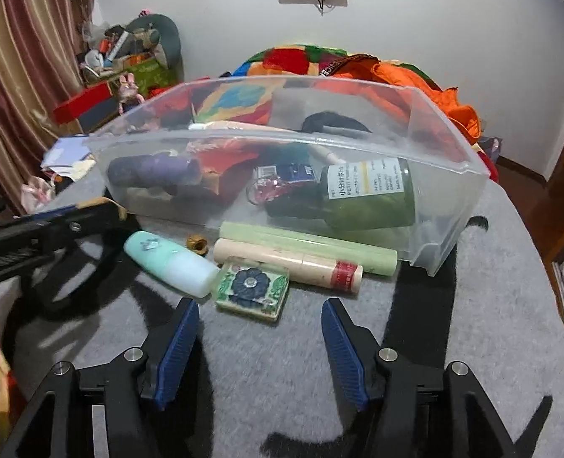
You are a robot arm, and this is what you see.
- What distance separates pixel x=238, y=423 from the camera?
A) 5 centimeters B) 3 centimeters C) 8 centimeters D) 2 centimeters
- C
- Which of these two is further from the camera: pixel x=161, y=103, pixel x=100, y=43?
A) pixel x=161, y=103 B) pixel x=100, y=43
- B
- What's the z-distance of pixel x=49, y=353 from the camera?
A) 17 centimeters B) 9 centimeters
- B
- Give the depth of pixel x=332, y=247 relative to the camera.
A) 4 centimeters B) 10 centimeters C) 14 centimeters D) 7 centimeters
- C
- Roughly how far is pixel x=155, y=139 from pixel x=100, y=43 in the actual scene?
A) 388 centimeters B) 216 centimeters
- B
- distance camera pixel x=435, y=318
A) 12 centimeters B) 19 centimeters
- A
